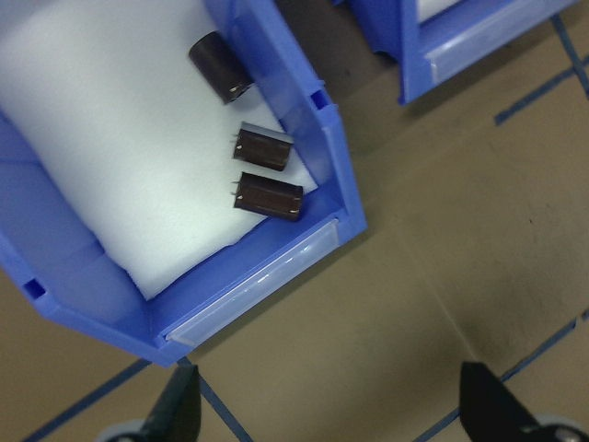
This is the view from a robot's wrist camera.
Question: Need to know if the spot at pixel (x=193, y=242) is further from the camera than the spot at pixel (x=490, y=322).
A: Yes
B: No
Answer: B

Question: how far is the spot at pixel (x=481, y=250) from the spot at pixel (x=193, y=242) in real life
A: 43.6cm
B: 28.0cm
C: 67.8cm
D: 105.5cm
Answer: B

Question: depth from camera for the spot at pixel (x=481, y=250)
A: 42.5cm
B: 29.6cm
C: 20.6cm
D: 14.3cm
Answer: A

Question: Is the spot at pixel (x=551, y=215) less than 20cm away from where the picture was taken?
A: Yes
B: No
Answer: B

